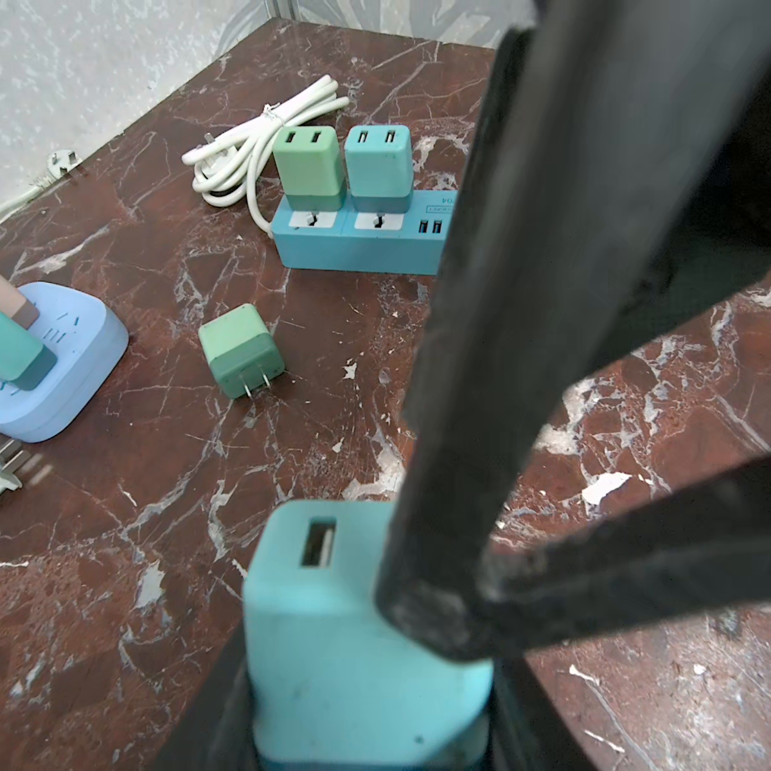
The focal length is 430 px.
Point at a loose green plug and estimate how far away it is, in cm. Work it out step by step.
Position in the image: (241, 351)
Endpoints: (223, 315), (259, 387)
Size in pixels = √((259 − 223)² + (387 − 315)²) = 80 px
Real size ≈ 5.0 cm
Depth = focal length × real size / size in pixels = 430 × 5.0 / 80 = 26.9 cm
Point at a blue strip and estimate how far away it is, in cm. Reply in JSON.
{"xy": [360, 233], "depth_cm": 30.1}
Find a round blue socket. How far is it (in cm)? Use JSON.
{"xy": [74, 364], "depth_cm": 27.4}
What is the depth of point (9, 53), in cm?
40.8
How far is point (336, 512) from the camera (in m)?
0.081
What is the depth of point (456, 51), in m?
0.479
